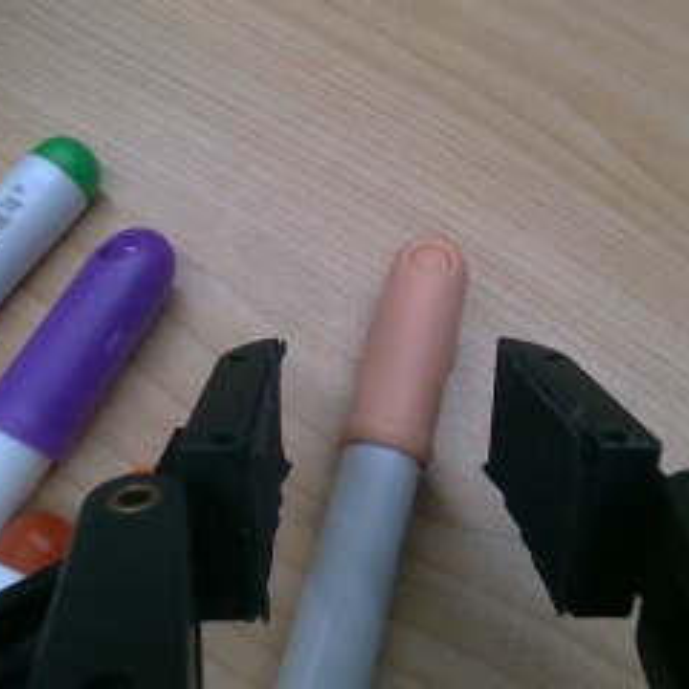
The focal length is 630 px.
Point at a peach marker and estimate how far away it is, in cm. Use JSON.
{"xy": [403, 432], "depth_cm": 11.1}
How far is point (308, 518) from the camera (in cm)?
11.8
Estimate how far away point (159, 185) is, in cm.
14.3
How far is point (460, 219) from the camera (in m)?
0.15
